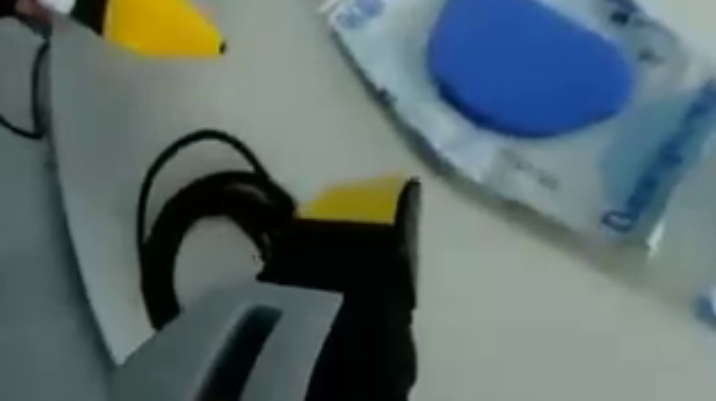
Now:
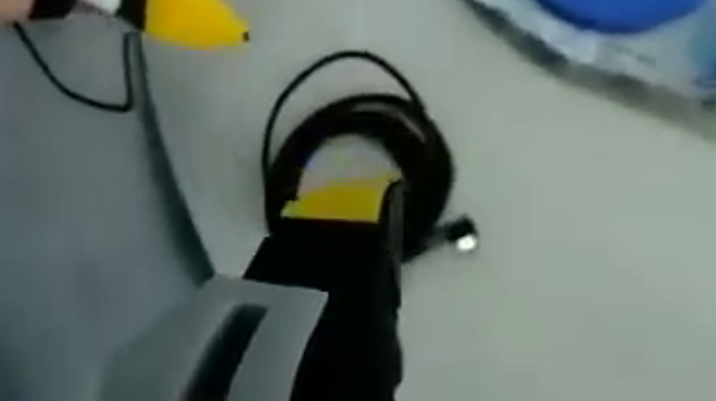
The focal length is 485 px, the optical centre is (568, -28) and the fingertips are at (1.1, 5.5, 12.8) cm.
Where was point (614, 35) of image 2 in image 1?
[517, 139]
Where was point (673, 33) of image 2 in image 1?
[586, 143]
